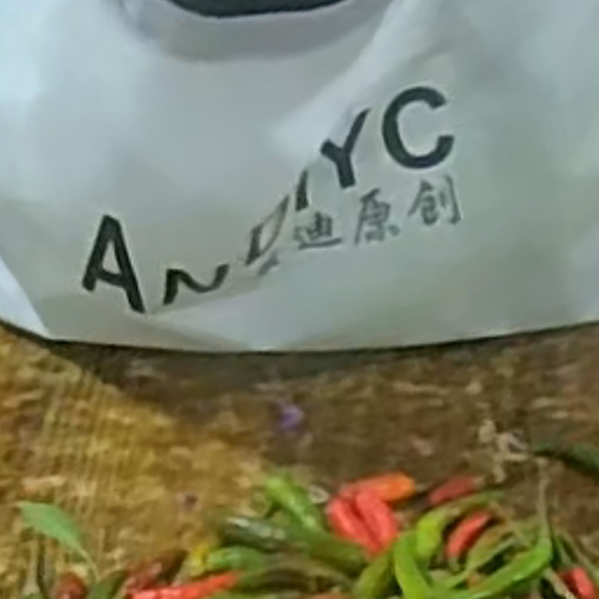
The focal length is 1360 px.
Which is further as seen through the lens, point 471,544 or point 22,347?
point 22,347

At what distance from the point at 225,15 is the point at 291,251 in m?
0.15

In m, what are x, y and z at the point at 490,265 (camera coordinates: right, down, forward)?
(0.068, -0.012, 0.500)

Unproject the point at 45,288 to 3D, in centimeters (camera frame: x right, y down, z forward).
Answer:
(-9.3, -0.4, 49.7)

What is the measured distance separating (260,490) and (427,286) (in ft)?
0.31

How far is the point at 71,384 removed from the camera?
531 millimetres

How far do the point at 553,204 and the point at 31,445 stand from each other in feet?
0.69

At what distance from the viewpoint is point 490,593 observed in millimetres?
435

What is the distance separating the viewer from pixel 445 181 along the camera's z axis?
18.68 inches

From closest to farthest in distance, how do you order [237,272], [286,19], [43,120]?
[286,19]
[43,120]
[237,272]

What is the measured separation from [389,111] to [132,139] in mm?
107

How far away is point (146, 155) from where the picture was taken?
39.7cm

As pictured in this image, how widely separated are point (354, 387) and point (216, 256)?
0.10 metres

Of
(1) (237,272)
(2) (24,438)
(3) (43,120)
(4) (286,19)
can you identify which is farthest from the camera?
(2) (24,438)

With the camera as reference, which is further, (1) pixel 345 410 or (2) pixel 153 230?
(1) pixel 345 410

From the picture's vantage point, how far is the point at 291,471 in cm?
49.7

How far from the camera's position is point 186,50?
1.153 ft

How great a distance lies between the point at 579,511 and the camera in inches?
19.20

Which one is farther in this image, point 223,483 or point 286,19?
point 223,483

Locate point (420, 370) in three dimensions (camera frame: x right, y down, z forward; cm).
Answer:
(4.7, 2.8, 53.5)

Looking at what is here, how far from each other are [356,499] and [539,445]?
3.07 inches

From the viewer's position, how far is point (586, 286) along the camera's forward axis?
1.730 feet

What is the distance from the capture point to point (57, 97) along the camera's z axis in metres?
0.40
